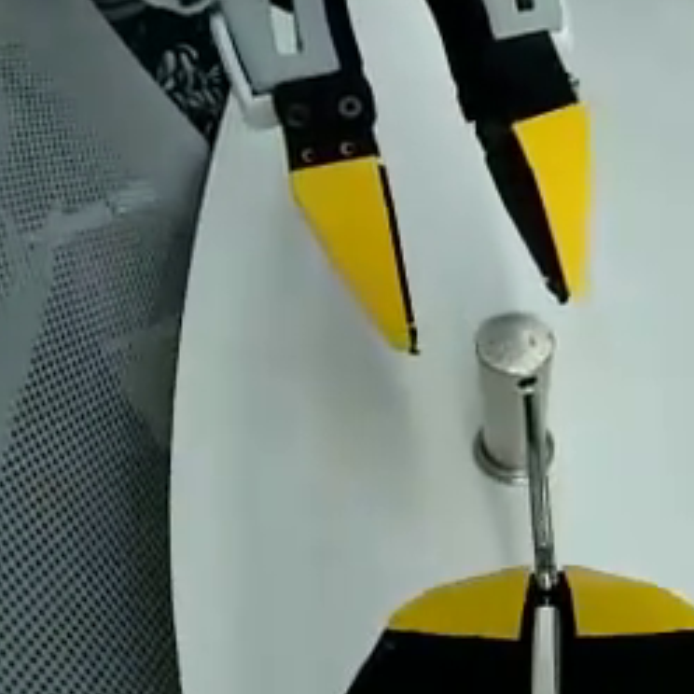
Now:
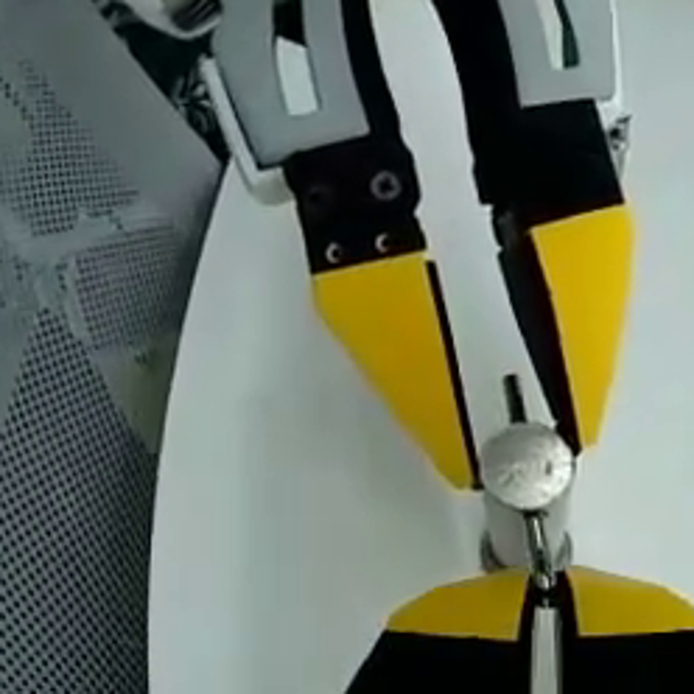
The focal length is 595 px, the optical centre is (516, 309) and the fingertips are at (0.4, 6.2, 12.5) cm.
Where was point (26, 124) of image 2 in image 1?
[32, 113]
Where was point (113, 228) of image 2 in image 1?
[116, 209]
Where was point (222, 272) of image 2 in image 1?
[218, 239]
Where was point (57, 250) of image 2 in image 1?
[68, 228]
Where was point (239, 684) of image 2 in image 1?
[254, 643]
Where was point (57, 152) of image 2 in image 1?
[61, 139]
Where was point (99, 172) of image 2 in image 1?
[101, 158]
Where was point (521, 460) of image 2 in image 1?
[511, 338]
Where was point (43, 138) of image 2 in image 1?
[48, 126]
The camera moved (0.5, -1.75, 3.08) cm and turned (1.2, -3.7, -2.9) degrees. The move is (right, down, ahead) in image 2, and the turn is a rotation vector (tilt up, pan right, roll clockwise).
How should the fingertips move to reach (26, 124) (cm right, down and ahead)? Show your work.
Match in image 1: (32, 113)
Lens distortion: too large to triangulate
Depth ≈ 17.9 cm
Right of the camera ≈ -20.9 cm
Down from the camera ≈ -7.9 cm
From the fingertips = (right, down, depth) - fingertips = (-20.9, -7.9, 17.9) - (0.4, 6.2, 12.5) = (-21.3, -14.1, 5.4) cm
Would closing now pinch that exact spot? no
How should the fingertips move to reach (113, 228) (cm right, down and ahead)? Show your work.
Match in image 1: (116, 209)
Lens distortion: large, but it has little effect on this depth
With the camera's turn undone = (116, 209) rotated by (-1.2, 3.7, 2.9) degrees = (176, 207)
Shift in x = 176 - 113 = 63 px
Pixels from centre = 176 - 516 = -340 px
Depth = (focal length × move right - pixels from centre × move ahead) / shift = (595 × 0.5 - (-340) × 3.08) / 63 = (297.5 - (-1047.2)) / 63 = 1344.7 / 63 = 21.3 cm
Right of the camera ≈ -17.5 cm
Down from the camera ≈ -3.5 cm
From the fingertips = (right, down, depth) - fingertips = (-17.5, -3.5, 21.3) - (0.4, 6.2, 12.5) = (-17.9, -9.7, 8.8) cm
Would closing now pinch that exact spot? no
